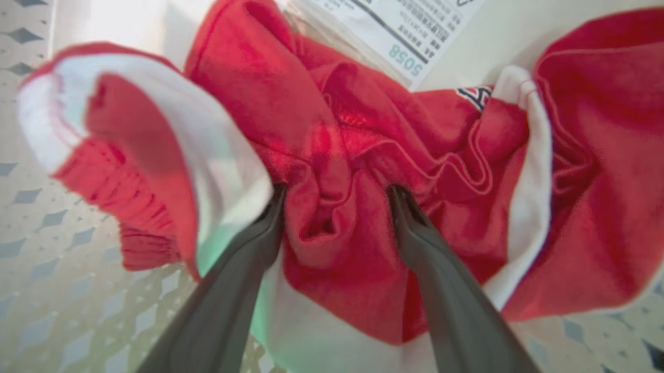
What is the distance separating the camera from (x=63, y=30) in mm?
99

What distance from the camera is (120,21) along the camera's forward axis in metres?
0.11

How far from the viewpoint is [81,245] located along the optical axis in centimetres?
9.8

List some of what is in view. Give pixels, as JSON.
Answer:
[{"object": "red cloth", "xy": [332, 130]}]

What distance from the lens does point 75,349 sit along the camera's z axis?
0.08 meters

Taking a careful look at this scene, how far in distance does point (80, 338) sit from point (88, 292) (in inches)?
0.67

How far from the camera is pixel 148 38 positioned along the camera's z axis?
11.6 centimetres

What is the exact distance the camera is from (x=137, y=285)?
102 millimetres

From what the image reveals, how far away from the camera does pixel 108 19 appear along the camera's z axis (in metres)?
0.11

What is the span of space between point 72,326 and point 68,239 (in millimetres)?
36

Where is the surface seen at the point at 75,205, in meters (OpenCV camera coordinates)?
(-0.112, 0.003, 0.105)

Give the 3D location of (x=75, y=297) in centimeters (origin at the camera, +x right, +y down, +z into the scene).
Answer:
(-9.3, 3.6, 8.6)

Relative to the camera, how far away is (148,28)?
114mm
